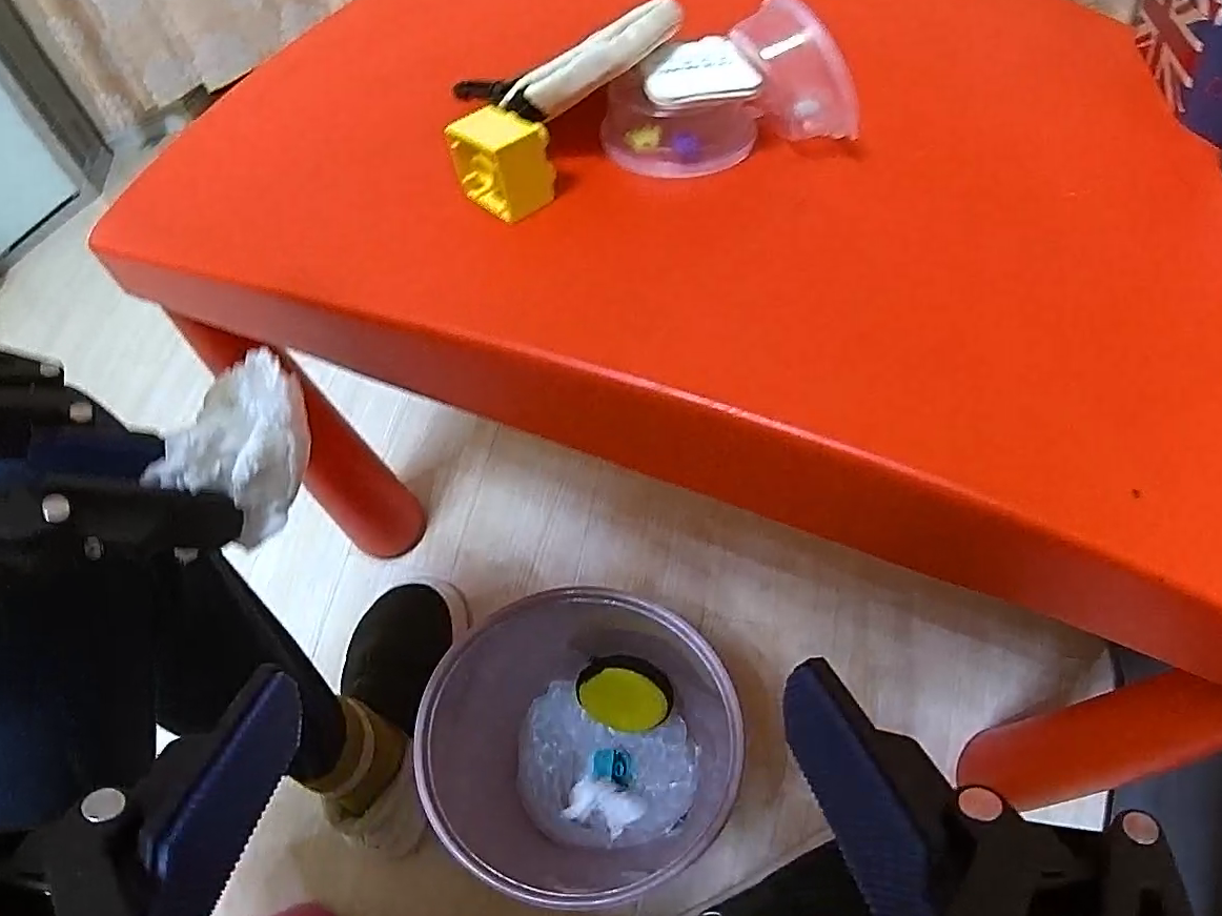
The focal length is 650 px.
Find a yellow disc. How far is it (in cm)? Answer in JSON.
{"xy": [622, 691], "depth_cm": 50.1}
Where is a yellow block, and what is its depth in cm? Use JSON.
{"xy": [499, 155], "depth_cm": 18.8}
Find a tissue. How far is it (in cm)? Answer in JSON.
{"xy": [242, 449], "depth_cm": 14.3}
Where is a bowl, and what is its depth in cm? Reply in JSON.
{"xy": [534, 644], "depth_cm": 49.3}
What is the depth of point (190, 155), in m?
0.329
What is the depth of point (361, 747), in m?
0.478
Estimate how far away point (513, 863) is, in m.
0.451
